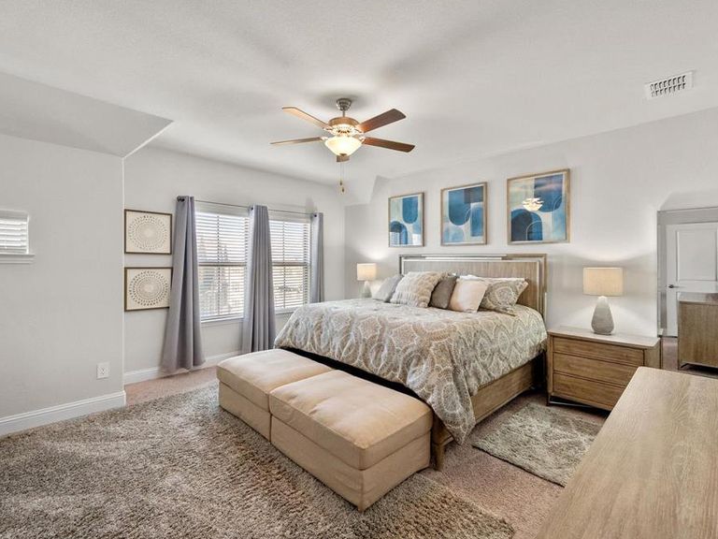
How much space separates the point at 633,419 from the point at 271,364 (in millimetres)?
2382

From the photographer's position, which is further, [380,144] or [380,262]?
[380,262]

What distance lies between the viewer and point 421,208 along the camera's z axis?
4957mm

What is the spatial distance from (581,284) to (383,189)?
287cm

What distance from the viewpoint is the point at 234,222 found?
4.72m

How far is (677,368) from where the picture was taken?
310 centimetres

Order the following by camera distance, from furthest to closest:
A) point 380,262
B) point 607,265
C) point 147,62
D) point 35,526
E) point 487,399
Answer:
1. point 380,262
2. point 607,265
3. point 487,399
4. point 147,62
5. point 35,526

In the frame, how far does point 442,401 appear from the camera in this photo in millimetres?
2253

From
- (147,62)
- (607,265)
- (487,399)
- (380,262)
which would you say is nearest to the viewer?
(147,62)

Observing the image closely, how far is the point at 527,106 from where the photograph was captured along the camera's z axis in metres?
2.99

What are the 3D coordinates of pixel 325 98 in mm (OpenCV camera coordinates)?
(-262, -1314, 2782)

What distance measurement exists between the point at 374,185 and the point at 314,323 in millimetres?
2833

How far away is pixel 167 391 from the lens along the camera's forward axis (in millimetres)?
3542

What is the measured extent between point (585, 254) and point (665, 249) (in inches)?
23.7

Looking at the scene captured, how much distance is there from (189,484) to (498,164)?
4.22 meters

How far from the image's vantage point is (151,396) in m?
3.41

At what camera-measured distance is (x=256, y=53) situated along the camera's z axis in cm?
218

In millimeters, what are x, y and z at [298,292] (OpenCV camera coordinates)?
(-936, 355, 5487)

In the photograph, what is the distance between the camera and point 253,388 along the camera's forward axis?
101 inches

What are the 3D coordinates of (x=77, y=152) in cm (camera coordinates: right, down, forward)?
(-235, -97, 291)

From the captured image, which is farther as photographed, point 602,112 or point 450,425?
point 602,112

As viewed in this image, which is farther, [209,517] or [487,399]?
[487,399]

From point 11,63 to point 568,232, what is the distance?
185 inches
